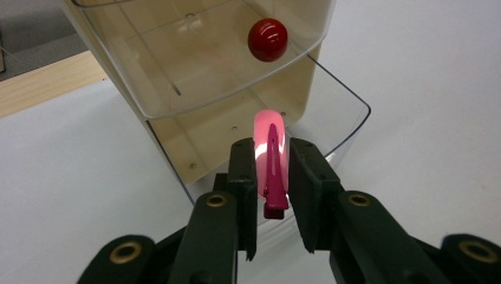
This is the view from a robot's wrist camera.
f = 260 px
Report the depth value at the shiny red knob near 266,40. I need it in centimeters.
Its depth is about 11 centimeters.
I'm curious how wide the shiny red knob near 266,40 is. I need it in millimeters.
It measures about 16 millimeters.
